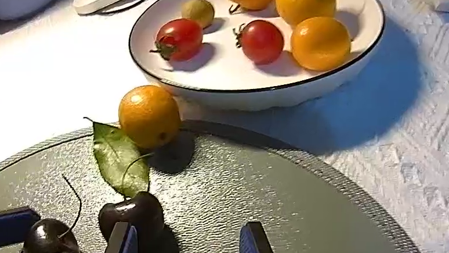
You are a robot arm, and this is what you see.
**Does the left side of the frame lie nearer to the green leaf than the right side does?**
Yes

**Between the white plate seen at (369,45) and the image centre, which has the larger pixel x-coordinate, the object or the centre?**
The object

**If the photo is revealed on screen with a downward wipe, which of the orange seen at (148,116) or the green leaf shows up first?**
The orange

